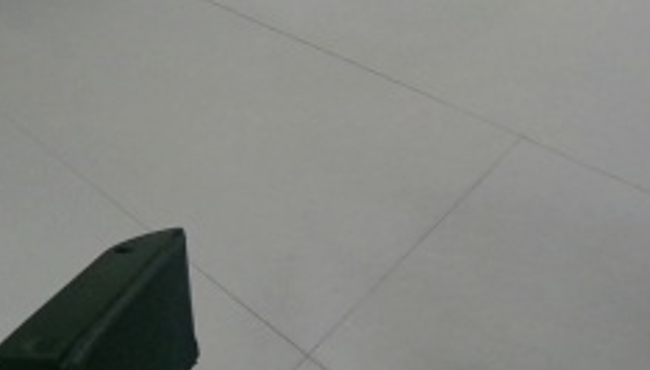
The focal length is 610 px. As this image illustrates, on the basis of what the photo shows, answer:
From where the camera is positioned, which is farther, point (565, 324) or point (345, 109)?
point (345, 109)

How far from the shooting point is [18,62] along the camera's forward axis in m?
0.252

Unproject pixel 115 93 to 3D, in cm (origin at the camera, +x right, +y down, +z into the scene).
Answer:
(-7.5, -3.3, 22.8)

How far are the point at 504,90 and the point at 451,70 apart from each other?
20 millimetres

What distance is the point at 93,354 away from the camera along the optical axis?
0.221 ft

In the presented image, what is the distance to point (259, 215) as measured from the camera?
6.87 inches

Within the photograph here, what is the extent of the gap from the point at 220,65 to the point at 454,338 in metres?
0.140

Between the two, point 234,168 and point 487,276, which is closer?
point 487,276

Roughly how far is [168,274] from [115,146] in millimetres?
130

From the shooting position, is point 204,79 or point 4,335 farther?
point 204,79

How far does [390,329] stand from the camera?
0.142 m

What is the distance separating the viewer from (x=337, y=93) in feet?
0.681

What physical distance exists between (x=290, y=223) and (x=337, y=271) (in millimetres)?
22

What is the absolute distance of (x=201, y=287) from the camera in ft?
0.524

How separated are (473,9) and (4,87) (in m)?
0.180

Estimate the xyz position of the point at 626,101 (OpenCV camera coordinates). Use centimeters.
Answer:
(9.4, -2.6, 18.4)

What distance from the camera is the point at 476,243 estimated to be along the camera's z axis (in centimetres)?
15.5

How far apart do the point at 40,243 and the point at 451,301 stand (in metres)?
0.119

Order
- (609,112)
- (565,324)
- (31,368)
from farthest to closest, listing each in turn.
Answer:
(609,112), (565,324), (31,368)

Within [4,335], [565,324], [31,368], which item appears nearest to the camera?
[31,368]

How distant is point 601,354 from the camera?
12.9cm

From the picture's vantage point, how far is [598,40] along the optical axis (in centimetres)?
20.7

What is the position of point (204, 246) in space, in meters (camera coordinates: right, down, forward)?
(-0.033, 0.017, 0.170)
